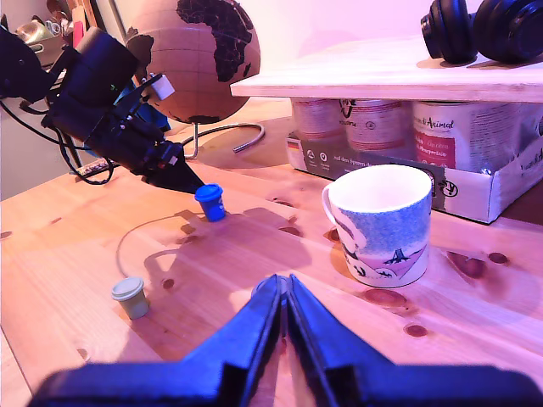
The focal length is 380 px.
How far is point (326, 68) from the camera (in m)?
0.565
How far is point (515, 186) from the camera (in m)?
0.438
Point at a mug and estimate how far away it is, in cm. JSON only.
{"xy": [391, 225], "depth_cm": 32.2}
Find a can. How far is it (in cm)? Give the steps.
Pixel: (468, 136)
Edges: (465, 170), (467, 102)
Size in the image = √((467 - 465)² + (170 - 102)²) = 68 px
Physical size ≈ 7.3 cm
Distance from the camera = focal length × physical size / size in the image = 380 × 7.3 / 68 = 40.8 cm
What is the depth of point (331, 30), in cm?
100.9
